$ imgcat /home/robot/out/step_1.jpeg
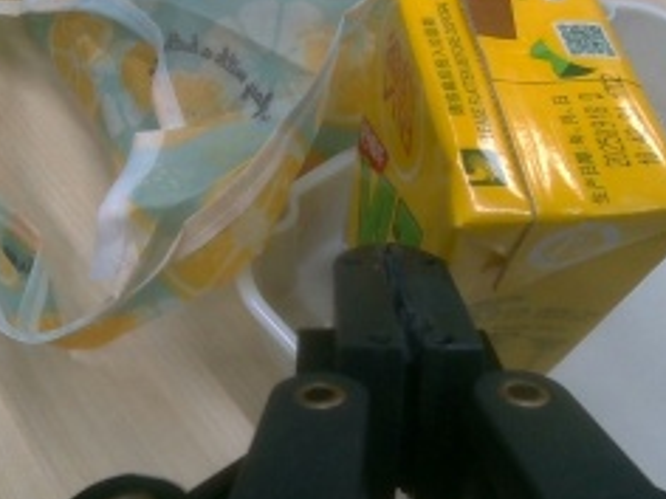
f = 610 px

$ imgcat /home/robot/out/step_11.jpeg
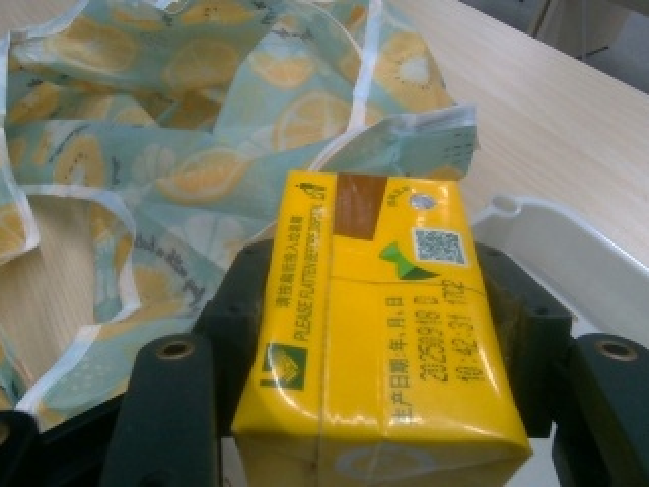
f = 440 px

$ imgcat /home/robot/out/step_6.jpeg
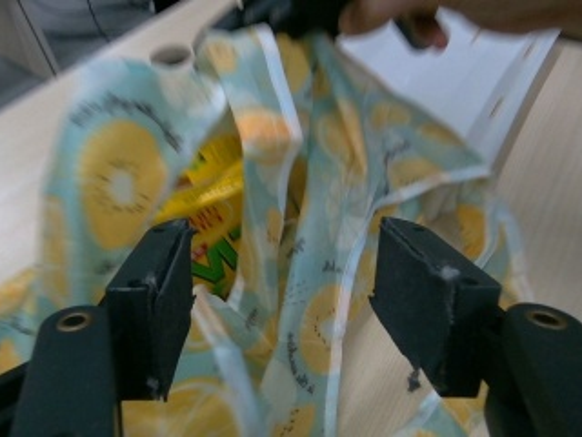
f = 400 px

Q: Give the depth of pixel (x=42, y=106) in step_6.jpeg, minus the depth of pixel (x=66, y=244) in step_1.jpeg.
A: 18.5 centimetres
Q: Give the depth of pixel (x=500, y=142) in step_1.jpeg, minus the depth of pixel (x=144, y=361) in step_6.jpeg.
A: 3.5 centimetres
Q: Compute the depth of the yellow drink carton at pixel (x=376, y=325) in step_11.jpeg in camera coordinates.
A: 7.9 centimetres
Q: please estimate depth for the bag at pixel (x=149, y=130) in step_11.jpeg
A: 19.8 centimetres
